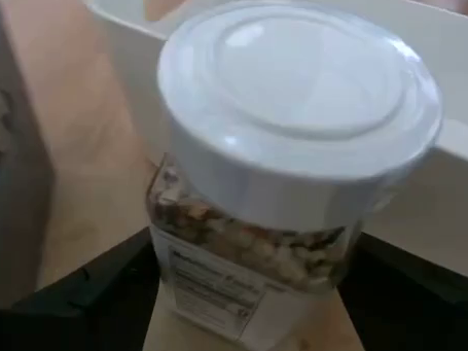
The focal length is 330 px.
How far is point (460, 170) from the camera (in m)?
0.085
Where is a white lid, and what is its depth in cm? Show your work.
Location: (298, 91)
Opposite edges: (170, 114), (440, 114)
Apparent size = 440 − 170 = 270 px
True size ≈ 4.9 cm
Distance = focal length × true size / apparent size = 330 × 4.9 / 270 = 6.0 cm
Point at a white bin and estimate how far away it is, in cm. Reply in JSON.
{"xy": [459, 217], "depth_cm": 9.6}
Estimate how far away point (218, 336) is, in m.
0.128
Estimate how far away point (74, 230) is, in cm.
15.2
